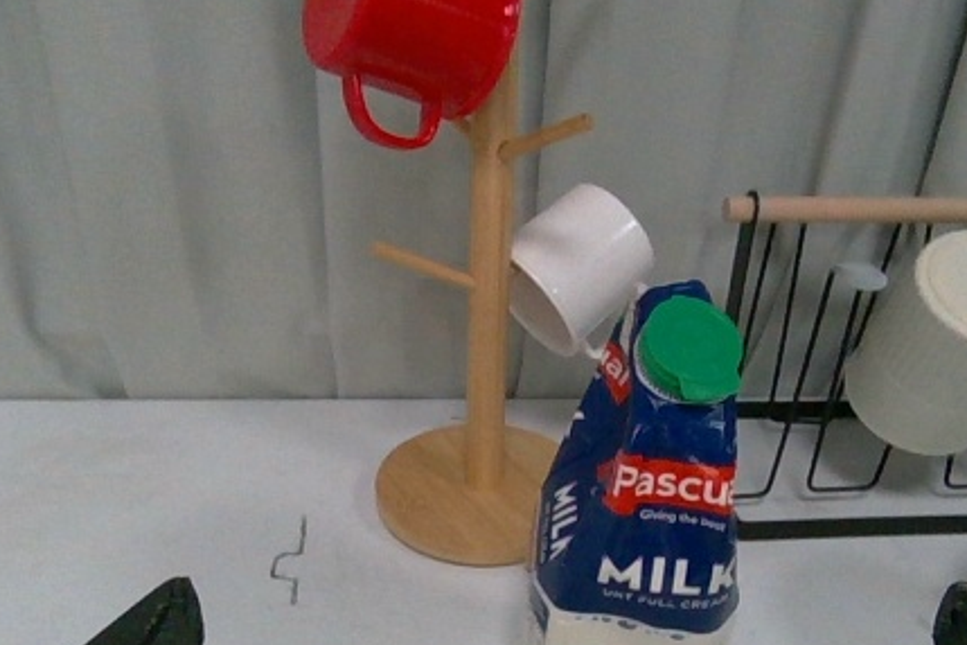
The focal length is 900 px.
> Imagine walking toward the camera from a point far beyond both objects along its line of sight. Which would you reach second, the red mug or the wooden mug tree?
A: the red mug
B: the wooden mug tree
A
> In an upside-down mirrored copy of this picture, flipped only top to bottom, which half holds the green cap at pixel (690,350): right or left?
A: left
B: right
B
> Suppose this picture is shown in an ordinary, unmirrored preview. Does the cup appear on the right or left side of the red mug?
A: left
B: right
B
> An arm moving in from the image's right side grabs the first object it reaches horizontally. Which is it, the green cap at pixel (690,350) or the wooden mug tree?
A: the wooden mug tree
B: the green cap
B
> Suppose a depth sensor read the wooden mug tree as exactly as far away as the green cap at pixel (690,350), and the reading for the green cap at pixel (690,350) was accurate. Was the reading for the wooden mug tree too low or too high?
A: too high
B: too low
B
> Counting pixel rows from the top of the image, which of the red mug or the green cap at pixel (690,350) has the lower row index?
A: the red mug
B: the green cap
A
